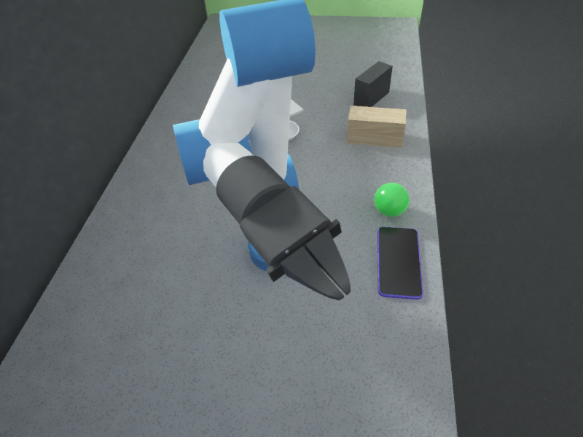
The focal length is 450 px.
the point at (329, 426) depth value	636 millimeters
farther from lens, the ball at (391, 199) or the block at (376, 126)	The block
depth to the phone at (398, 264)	809 millimeters
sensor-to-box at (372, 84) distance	1099 millimeters
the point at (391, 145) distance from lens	1040 millimeters
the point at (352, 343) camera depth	719 millimeters
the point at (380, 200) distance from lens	862 millimeters
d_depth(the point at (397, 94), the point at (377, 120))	184 millimeters
